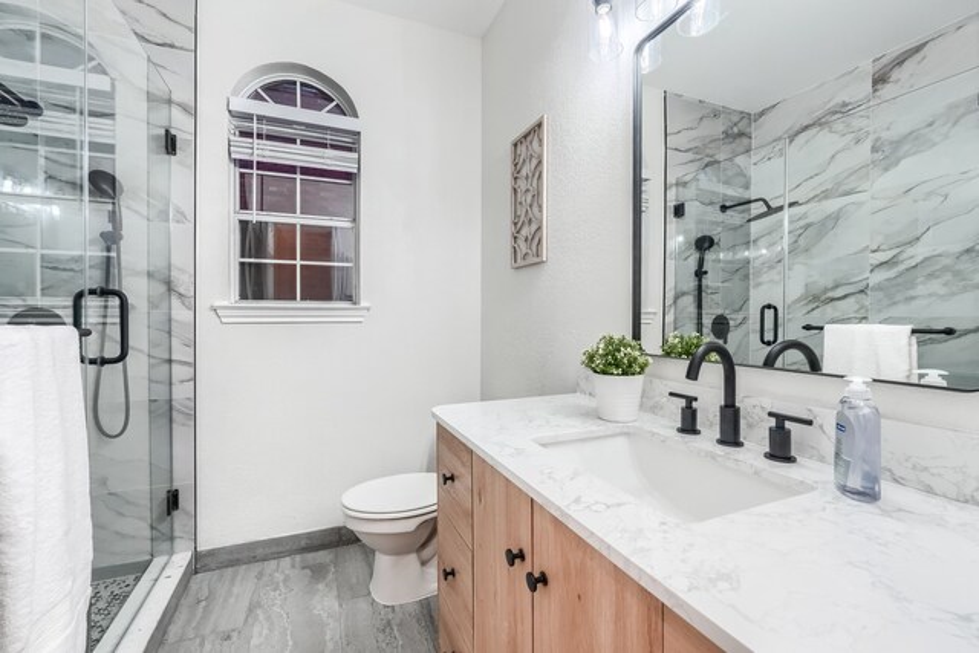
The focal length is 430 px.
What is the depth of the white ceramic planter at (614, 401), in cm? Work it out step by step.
Edge pixels: (591, 380), (644, 380)
Actual size ≈ 14.5 cm
Apparent size = 644 - 591 = 53 px
Distance from the camera = focal length · actual size / apparent size = 430 · 14.5 / 53 = 117.6 cm
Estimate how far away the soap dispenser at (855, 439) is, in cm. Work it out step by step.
Edge pixels: (858, 376), (858, 500)
Actual size ≈ 20.1 cm
Apparent size = 500 - 376 = 124 px
Distance from the camera = focal length · actual size / apparent size = 430 · 20.1 / 124 = 69.7 cm
